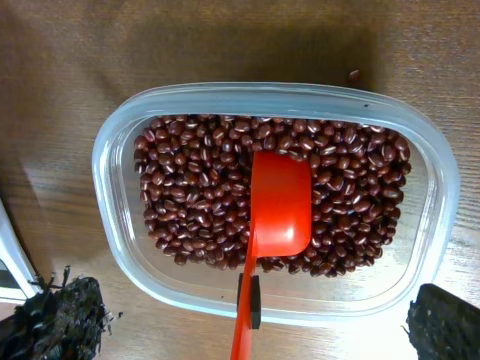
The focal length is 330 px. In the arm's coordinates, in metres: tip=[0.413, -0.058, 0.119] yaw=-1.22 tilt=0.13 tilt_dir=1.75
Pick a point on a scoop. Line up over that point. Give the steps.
Scoop: at (280, 178)
Spot straight below the gripper: (279, 203)
Offset right in the picture: about 0.000 m
Offset up in the picture: about 0.009 m
Picture right, in the arm's axes = (cos(yaw), sin(yaw)) = (cos(-1.22), sin(-1.22)) = (0.344, -0.939)
Picture up, in the arm's axes = (-sin(yaw), cos(yaw)) = (0.939, 0.344)
Move = offset right * picture right + offset up * picture up = 0.000 * (0.344, -0.939) + 0.009 * (0.939, 0.344) = (0.008, 0.003) m
Target = tip + move = (0.413, -0.058) + (0.008, 0.003) = (0.421, -0.055) m
Distance to move = sqrt(0.008^2 + 0.003^2) = 0.009 m
Already lined up (within 0.02 m)? 0.009 < 0.02, so yes
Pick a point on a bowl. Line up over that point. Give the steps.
Bowl: at (316, 309)
Spot straight below the gripper: (279, 203)
Offset right in the picture: about 0.022 m
Offset up in the picture: about -0.060 m
Picture right, in the arm's axes = (cos(yaw), sin(yaw)) = (cos(-1.22), sin(-1.22)) = (0.344, -0.939)
Picture up, in the arm's axes = (-sin(yaw), cos(yaw)) = (0.939, 0.344)
Move = offset right * picture right + offset up * picture up = 0.022 * (0.344, -0.939) + (-0.060) * (0.939, 0.344) = (-0.049, -0.041) m
Target = tip + move = (0.413, -0.058) + (-0.049, -0.041) = (0.364, -0.099) m
Distance to move = sqrt((-0.049)^2 + (-0.041)^2) = 0.064 m
Already lined up (within 0.02 m)? 0.064 >= 0.02, so no
